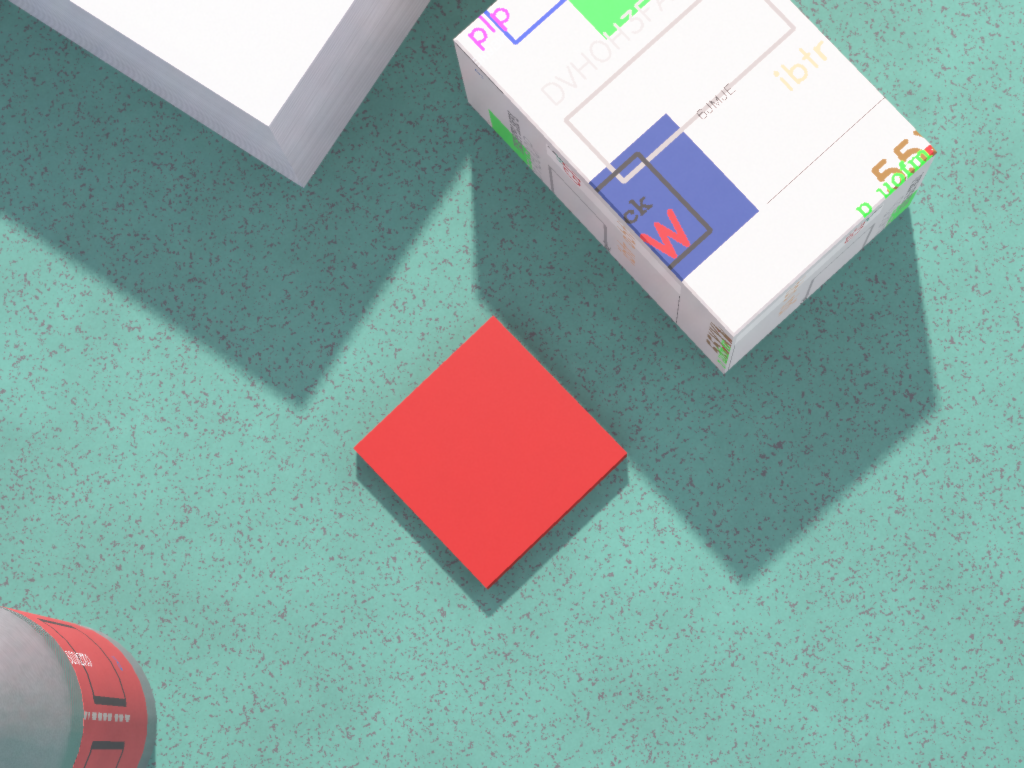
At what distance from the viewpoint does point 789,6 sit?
0.679 metres

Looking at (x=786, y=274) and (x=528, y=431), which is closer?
(x=786, y=274)

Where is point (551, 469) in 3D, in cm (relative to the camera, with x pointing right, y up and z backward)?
(1.2, -2.6, -72.1)

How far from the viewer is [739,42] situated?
678 millimetres

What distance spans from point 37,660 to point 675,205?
21.6cm

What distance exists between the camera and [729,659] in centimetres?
71.9

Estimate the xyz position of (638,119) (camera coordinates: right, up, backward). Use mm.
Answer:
(36, 75, -676)

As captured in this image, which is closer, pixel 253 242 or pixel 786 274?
pixel 786 274

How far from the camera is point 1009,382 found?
0.727 metres

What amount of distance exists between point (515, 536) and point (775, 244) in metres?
0.123

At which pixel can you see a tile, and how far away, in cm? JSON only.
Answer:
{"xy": [490, 452], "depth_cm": 72.3}

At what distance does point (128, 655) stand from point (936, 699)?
0.799 ft

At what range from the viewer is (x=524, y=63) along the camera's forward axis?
0.680 m

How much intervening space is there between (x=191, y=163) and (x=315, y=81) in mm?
77

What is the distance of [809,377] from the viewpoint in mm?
731

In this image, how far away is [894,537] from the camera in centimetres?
72.2

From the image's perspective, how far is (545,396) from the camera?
725mm

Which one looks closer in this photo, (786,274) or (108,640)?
(786,274)
